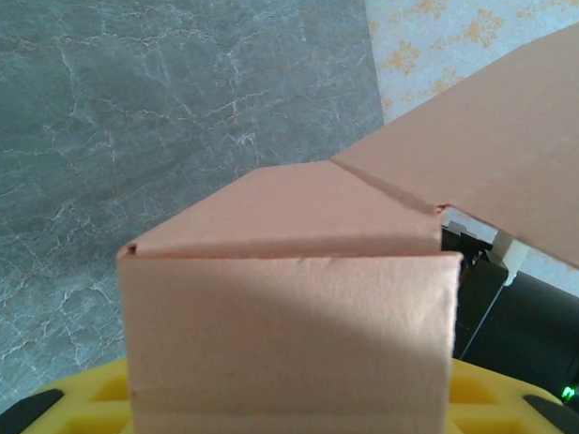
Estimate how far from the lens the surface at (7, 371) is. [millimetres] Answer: 172 millimetres
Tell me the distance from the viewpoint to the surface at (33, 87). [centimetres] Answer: 19 centimetres
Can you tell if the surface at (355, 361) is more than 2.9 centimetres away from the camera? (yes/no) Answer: yes
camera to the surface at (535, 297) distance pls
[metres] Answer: 0.14 metres
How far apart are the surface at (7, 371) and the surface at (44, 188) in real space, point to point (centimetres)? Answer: 9 centimetres
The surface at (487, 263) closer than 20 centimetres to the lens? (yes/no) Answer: yes
